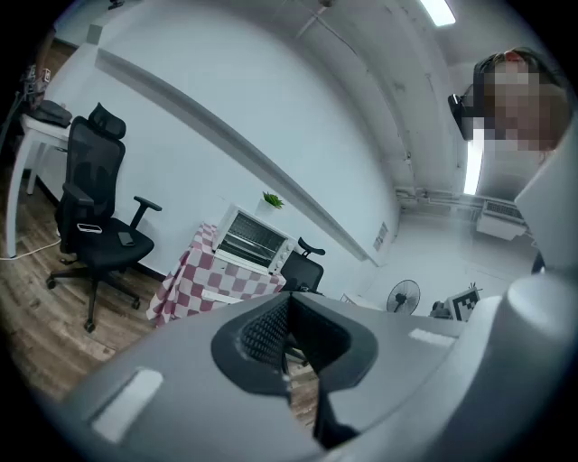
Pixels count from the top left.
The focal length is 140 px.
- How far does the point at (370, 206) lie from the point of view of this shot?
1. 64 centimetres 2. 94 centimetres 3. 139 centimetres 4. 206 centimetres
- 4
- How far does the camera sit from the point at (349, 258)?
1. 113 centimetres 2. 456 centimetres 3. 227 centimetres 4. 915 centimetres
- 3
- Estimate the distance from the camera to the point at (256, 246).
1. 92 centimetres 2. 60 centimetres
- 1
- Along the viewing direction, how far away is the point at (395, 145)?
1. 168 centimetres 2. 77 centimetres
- 1
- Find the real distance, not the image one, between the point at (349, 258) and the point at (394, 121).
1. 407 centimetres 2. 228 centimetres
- 2
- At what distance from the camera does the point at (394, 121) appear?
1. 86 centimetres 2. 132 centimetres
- 2
